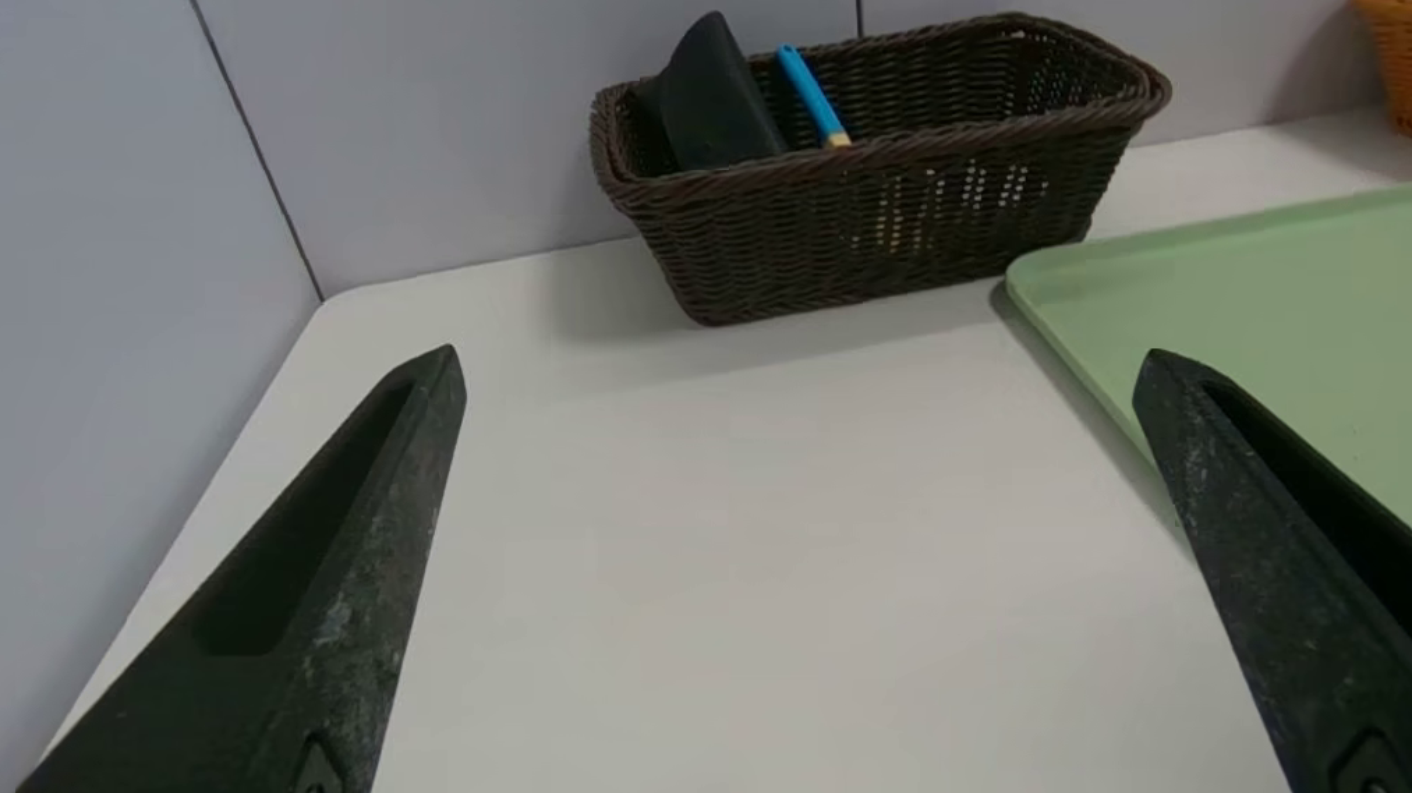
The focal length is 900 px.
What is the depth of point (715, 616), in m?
0.334
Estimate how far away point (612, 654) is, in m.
0.326
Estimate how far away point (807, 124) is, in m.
0.594
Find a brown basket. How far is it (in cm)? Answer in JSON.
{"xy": [1011, 85], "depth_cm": 58.8}
